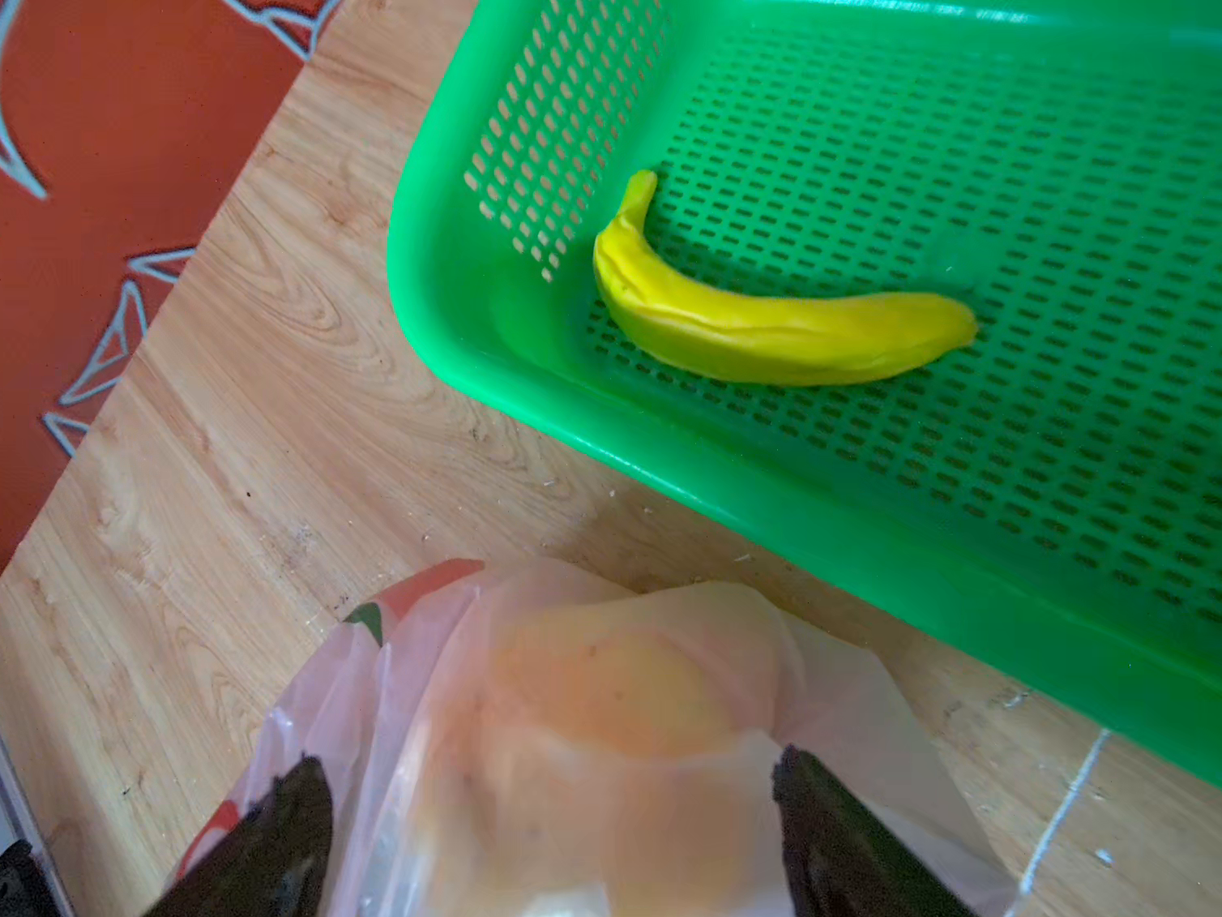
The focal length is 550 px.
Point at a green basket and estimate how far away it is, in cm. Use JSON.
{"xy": [1084, 494], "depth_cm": 19.2}
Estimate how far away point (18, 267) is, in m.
0.370
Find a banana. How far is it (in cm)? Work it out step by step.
Position in the image: (728, 336)
Endpoints: (596, 241), (904, 371)
Apparent size = √((904 - 596)² + (371 - 241)²) = 334 px
Physical size ≈ 13.4 cm
Distance from the camera = focal length × physical size / apparent size = 550 × 13.4 / 334 = 22.1 cm
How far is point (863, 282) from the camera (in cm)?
22.8
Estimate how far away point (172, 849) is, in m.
0.321
